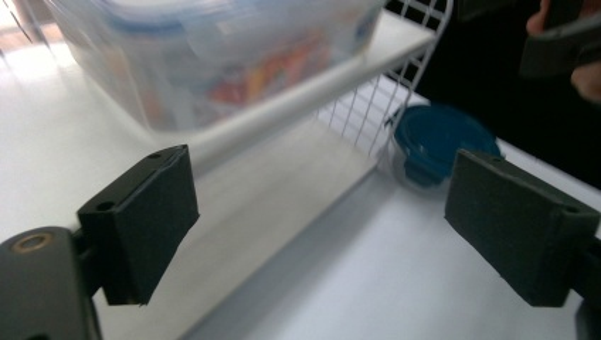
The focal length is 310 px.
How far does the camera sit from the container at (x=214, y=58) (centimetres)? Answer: Roughly 14.5 cm.
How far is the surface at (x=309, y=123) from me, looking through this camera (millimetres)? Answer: 475 mm from the camera.
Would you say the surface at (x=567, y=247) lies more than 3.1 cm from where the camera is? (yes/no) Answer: yes
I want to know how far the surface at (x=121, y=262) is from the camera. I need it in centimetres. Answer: I'd estimate 6.9 cm.
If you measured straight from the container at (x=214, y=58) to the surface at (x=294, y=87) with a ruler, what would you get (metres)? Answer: Just about 0.067 m.
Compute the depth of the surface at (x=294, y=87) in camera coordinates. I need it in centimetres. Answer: About 20.1 cm from the camera.
